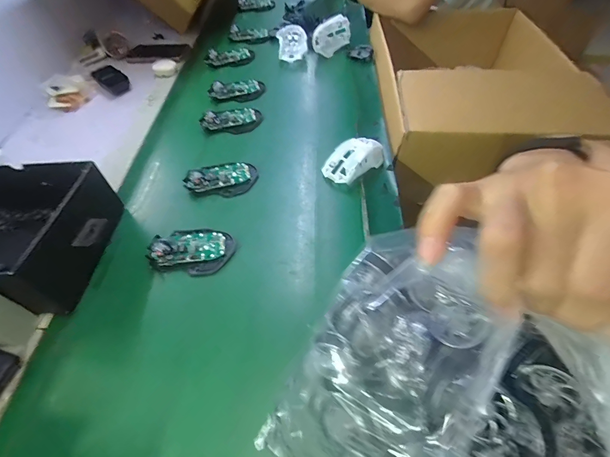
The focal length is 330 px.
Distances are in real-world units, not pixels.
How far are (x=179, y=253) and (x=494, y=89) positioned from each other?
0.848 metres

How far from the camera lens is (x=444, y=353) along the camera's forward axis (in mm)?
159

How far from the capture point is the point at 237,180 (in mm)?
544

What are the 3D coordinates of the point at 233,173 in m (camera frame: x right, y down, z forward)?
(-0.119, -0.091, 0.551)

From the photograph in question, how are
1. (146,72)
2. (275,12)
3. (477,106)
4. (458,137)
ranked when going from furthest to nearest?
(275,12) > (477,106) > (146,72) > (458,137)

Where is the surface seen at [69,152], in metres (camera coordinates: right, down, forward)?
(-0.464, -0.151, 0.651)

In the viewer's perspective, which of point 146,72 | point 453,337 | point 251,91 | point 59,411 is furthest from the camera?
point 146,72

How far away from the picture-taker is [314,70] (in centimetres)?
79.9

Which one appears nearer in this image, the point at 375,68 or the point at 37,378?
the point at 37,378

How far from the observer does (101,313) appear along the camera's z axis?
429mm

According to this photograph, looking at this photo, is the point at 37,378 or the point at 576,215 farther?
the point at 37,378

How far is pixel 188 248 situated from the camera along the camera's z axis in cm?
46.4

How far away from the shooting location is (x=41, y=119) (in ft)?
2.334

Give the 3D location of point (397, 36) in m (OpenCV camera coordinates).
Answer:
(0.284, -0.593, 1.017)

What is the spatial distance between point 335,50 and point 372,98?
20.4 centimetres

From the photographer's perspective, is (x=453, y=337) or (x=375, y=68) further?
(x=375, y=68)

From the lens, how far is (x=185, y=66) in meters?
0.827

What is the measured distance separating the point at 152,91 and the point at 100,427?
69.2 cm

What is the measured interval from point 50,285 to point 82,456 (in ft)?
0.612

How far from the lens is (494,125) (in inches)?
40.61

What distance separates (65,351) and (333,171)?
0.433 meters

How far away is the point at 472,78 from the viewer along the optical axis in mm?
801

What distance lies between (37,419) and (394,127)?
2.078ft
